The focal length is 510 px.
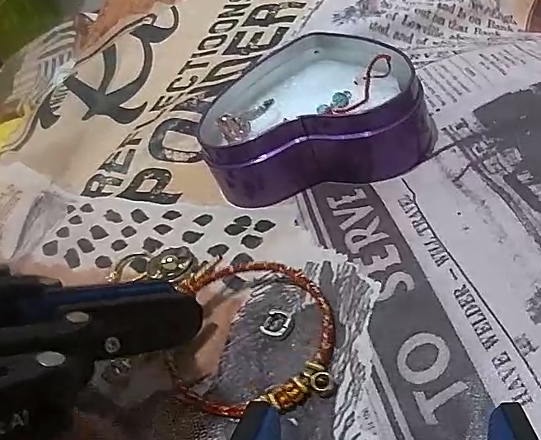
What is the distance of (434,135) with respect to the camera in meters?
0.217

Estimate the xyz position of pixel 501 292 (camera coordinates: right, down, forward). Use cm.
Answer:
(7.0, 2.1, 14.3)

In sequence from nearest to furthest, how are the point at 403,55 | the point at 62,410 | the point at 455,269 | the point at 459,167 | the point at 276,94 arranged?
1. the point at 62,410
2. the point at 455,269
3. the point at 459,167
4. the point at 403,55
5. the point at 276,94

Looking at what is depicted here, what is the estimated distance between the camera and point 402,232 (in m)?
0.178

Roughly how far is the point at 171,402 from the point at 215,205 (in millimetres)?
104

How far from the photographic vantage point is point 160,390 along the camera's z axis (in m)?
0.169

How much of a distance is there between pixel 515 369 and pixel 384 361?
0.039 m

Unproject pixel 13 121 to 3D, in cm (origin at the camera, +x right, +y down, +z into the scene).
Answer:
(-38.6, -15.4, 67.9)

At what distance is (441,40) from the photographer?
290mm

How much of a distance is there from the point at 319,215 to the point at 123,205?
0.114 m

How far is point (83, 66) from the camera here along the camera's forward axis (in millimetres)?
370

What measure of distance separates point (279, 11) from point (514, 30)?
16.1 cm

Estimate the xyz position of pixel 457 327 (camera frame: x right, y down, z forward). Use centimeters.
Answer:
(5.5, 3.1, 14.1)

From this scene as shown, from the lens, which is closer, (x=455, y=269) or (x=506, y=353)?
(x=506, y=353)

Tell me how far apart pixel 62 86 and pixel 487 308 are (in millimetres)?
342

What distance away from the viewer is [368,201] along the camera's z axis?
198 mm

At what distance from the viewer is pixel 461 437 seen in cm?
11.7

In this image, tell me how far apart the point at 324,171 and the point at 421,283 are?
0.255 ft

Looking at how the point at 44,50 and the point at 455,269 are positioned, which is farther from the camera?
the point at 44,50

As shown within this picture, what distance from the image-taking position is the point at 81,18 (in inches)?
40.32

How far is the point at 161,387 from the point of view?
17.0 centimetres

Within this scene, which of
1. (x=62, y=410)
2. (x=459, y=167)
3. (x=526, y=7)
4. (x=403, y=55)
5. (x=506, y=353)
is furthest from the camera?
(x=526, y=7)

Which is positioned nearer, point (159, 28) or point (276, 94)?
point (276, 94)
